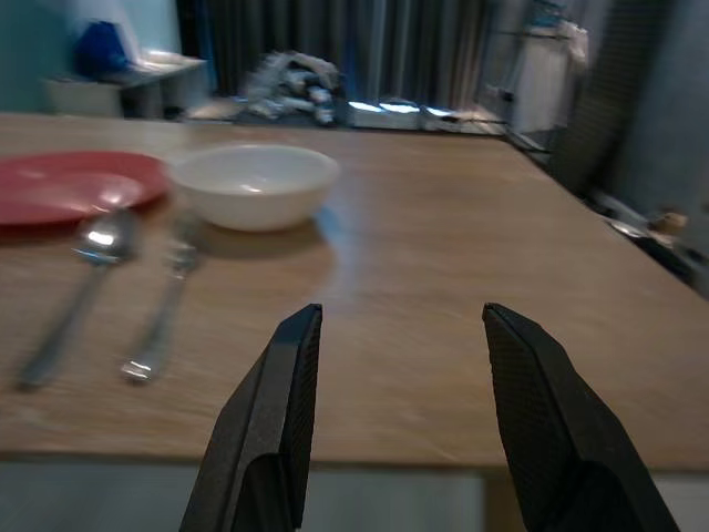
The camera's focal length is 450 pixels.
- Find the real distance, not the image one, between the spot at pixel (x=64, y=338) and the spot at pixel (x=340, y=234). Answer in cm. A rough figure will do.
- Roughly 21 centimeters.
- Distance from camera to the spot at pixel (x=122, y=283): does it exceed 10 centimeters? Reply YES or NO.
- YES.
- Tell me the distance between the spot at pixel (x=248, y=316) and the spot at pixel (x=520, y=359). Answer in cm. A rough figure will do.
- Roughly 20 centimeters.
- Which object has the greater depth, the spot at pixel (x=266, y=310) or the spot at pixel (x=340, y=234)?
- The spot at pixel (x=340, y=234).
